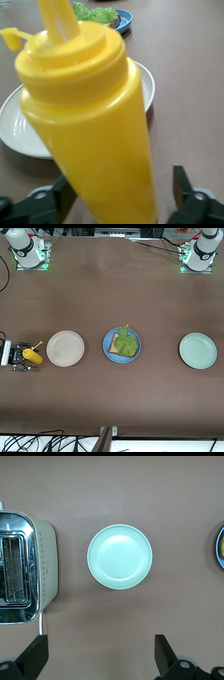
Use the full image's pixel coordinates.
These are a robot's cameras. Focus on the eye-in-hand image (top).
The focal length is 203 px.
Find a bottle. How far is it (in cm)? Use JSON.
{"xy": [88, 115], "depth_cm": 6.2}
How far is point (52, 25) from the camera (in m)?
0.06
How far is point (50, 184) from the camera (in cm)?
19.3
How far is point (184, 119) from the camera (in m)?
0.24
